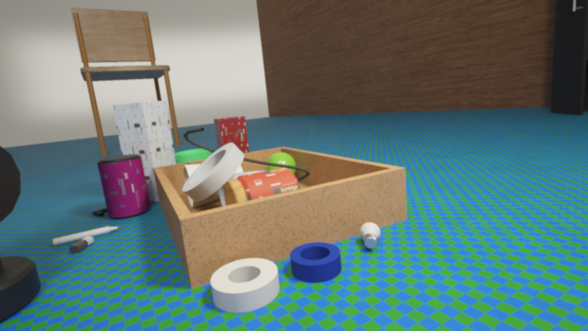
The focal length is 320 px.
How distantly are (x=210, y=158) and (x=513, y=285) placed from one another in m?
0.441

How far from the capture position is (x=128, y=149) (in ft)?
2.238

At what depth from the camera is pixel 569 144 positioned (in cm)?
87.0

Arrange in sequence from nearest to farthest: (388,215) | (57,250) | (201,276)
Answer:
(201,276) → (388,215) → (57,250)

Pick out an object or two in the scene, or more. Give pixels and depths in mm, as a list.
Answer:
- plug (81, 245): 461 mm
- can (124, 186): 585 mm
- box (146, 136): 665 mm

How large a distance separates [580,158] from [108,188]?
38.02 inches

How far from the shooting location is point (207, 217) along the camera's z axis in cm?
33.2

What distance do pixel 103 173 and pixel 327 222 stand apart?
425 mm

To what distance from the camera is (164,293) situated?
332mm

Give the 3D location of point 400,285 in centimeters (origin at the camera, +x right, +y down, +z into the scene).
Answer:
(10.0, 11.3, 30.5)

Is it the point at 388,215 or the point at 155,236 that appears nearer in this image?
the point at 388,215

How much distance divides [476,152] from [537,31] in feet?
5.872

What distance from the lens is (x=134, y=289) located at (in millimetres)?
344

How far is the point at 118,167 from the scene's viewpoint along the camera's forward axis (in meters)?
0.577

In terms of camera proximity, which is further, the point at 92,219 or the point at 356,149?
the point at 356,149

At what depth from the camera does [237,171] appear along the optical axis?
0.624 metres

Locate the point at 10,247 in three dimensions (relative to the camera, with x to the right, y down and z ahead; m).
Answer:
(-0.442, 0.128, 0.507)

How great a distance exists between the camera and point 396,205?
0.450m
